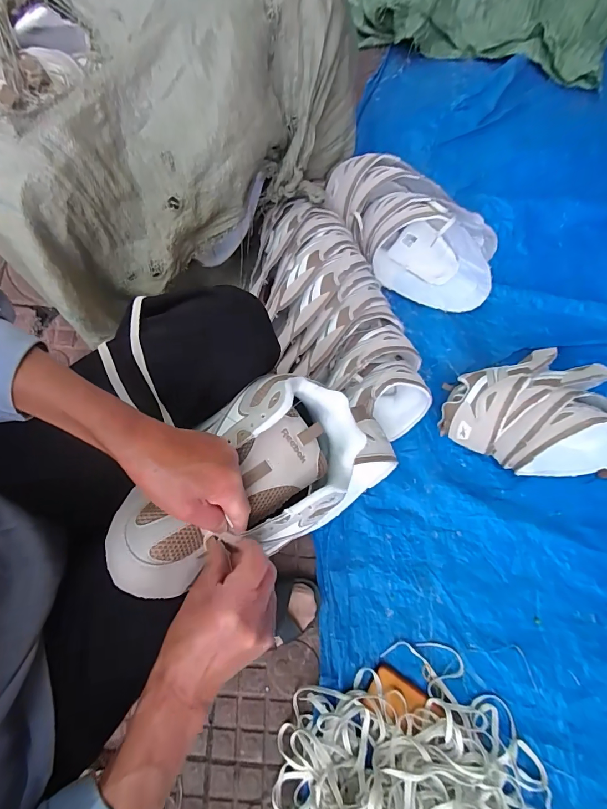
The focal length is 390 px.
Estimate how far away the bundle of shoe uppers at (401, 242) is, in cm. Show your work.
Opposite edges: (329, 175), (490, 292)
Real size ≈ 37.8 cm
Size in the image = √((490 - 329)² + (292 - 175)²) = 199 px
Distance = focal length × real size / size in the image = 390 × 37.8 / 199 = 74.1 cm
